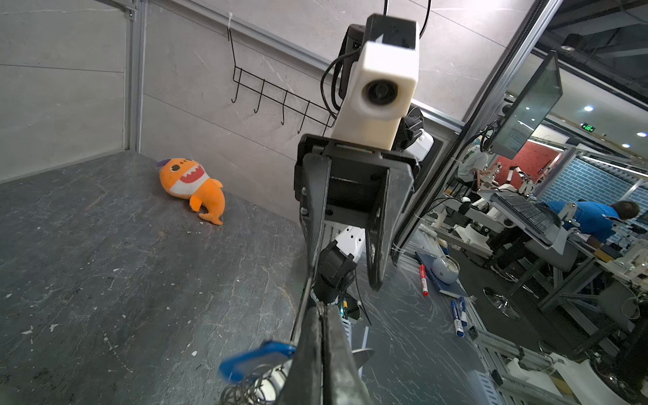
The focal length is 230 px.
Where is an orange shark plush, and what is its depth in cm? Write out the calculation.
Position in the image: (187, 183)
Endpoints: (161, 161), (223, 209)
Apparent size = √((223 − 161)² + (209 − 161)²) = 78 px
True size ≈ 21.5 cm
Depth = focal length × true size / apparent size = 230 × 21.5 / 78 = 63.4 cm
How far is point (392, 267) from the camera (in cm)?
79.0
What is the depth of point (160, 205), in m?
0.619
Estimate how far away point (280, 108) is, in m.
0.726
